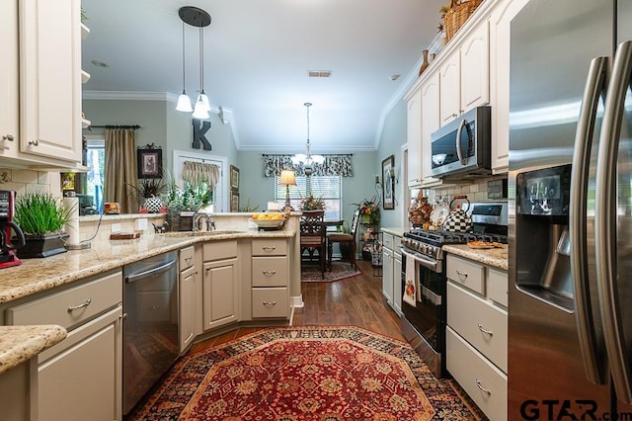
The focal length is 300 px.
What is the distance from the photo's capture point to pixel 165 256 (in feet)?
6.24

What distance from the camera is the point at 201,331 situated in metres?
2.49

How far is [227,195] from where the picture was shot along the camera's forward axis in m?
5.79

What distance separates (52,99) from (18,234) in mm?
639

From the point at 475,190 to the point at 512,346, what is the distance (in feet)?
6.03

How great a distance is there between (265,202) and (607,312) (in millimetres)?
6587

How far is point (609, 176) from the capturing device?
0.64m

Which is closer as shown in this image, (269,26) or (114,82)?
(269,26)

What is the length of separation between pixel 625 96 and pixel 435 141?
200 cm

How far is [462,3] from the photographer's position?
2.27 meters

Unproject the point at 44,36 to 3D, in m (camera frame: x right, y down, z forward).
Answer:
(-1.22, -0.79, 1.36)

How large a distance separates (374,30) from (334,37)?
1.36 ft

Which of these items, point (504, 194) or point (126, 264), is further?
point (504, 194)

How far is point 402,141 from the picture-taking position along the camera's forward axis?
15.5ft

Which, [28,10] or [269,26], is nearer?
[28,10]

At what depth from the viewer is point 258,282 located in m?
2.82

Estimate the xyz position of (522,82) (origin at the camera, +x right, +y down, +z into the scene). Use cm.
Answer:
(69, -43, 101)

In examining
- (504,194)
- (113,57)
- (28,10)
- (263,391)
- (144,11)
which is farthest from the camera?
(113,57)

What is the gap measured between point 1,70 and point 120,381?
143 cm

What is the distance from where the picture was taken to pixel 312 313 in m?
3.18

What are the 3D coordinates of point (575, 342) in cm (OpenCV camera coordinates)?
(69, 35, 80)

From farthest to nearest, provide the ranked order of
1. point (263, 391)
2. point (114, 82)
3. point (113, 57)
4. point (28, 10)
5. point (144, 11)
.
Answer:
point (114, 82) > point (113, 57) > point (144, 11) > point (263, 391) > point (28, 10)

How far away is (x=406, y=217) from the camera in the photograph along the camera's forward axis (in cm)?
450
